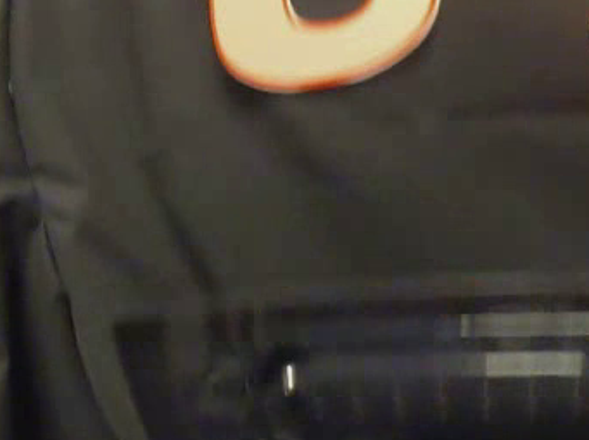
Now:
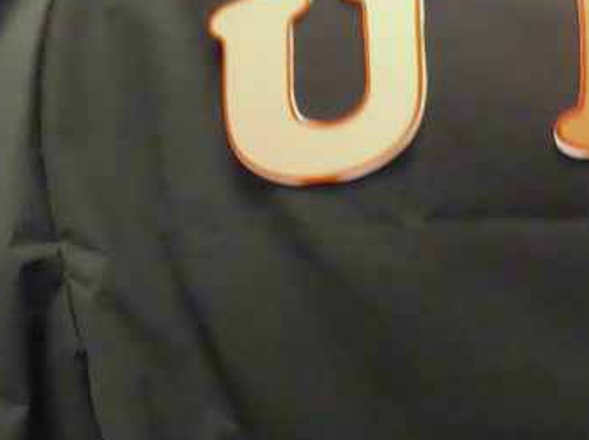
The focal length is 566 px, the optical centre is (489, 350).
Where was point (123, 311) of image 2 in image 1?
[106, 245]
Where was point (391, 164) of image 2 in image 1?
[403, 63]
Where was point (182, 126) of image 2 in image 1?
[165, 45]
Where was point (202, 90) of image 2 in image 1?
[187, 7]
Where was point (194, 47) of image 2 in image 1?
out of view
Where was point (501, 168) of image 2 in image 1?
[529, 64]
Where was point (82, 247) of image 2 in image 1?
[58, 181]
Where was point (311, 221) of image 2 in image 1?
[313, 129]
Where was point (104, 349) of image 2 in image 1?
[90, 289]
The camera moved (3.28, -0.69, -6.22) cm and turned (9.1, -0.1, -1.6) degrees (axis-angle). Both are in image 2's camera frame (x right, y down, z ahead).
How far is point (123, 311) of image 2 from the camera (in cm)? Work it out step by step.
Same point in image 1: (106, 245)
Lens distortion: too large to triangulate
Estimated depth ≈ 66.2 cm
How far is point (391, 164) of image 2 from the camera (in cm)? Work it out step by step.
Same point in image 1: (403, 63)
Lens distortion: too large to triangulate
Estimated depth ≈ 58.1 cm
